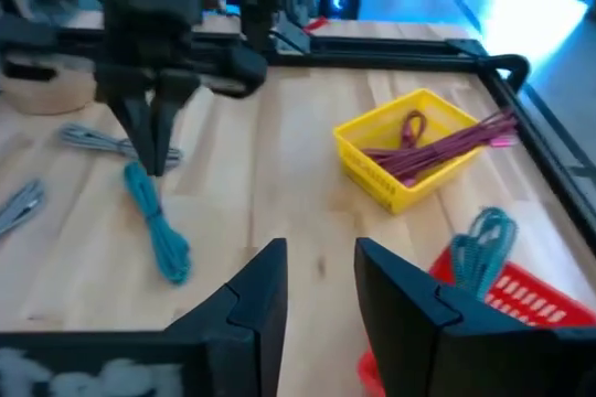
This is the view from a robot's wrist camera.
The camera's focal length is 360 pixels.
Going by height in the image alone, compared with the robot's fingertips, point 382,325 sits lower.
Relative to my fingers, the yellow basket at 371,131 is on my right.
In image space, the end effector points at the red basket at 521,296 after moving down.
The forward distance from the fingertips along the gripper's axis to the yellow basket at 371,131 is 32cm.
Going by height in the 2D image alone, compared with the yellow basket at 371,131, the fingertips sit lower.
